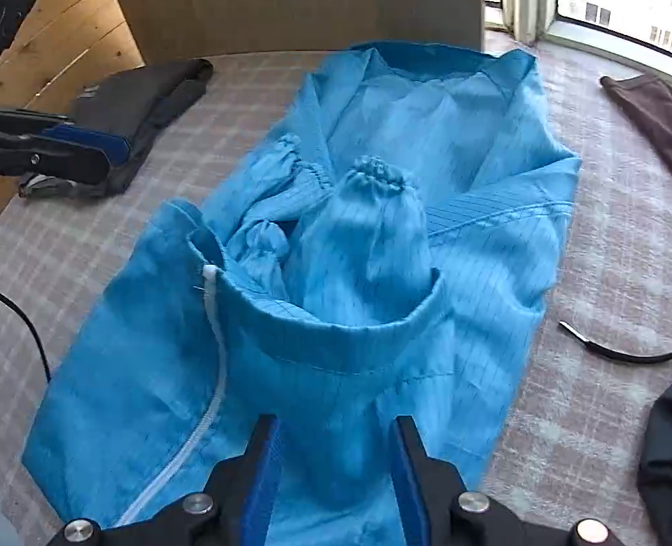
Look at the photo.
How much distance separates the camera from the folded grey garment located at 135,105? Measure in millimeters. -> Estimated at 434mm.
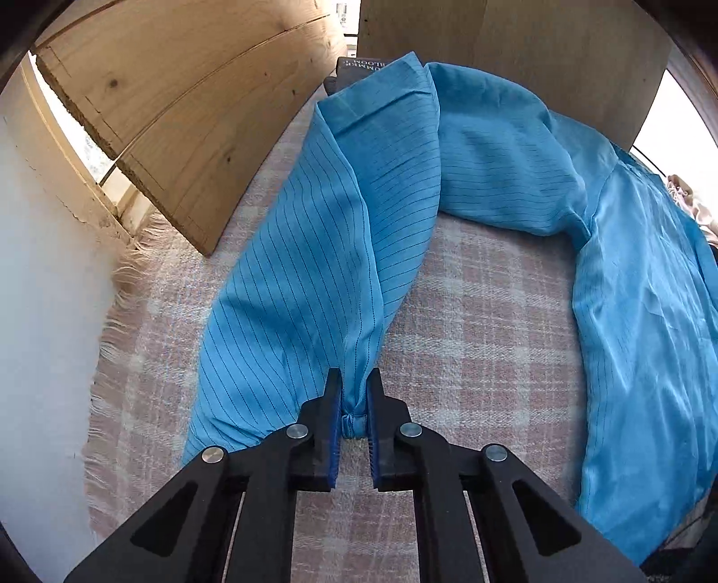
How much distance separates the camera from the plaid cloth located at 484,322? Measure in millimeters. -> Estimated at 187mm.
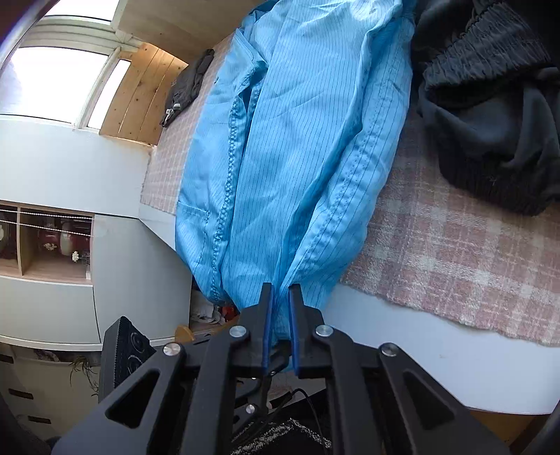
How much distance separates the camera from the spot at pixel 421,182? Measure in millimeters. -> Estimated at 154mm.
